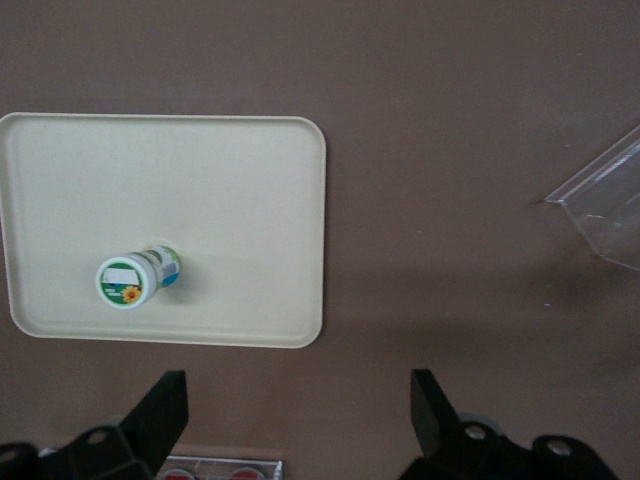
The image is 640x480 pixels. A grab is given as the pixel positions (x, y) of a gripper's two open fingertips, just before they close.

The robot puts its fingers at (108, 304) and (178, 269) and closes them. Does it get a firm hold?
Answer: Yes

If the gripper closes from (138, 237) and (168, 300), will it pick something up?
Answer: Yes

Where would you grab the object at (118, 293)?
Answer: [[119, 245], [153, 307]]

